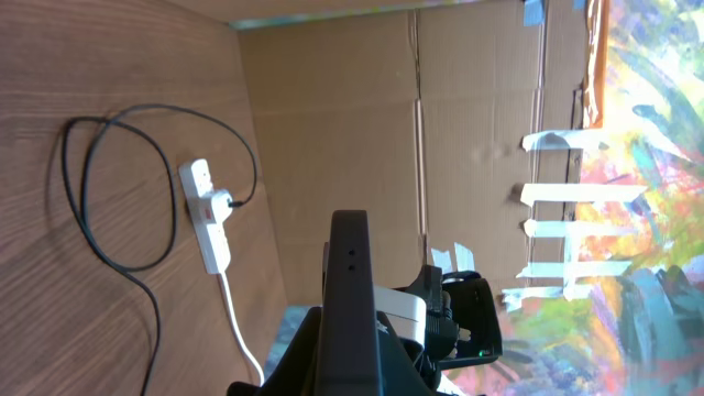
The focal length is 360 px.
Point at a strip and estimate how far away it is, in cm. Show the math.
Pixel: (539, 191)
Edges: (521, 195), (638, 195)
Size in the image = 638 - 521 = 117 px
Physical size ≈ 31.7 cm
Distance = focal length * physical size / size in the image = 360 * 31.7 / 117 = 97.5 cm
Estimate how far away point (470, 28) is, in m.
0.849
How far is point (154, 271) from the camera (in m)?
0.500
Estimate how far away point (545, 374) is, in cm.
118.4
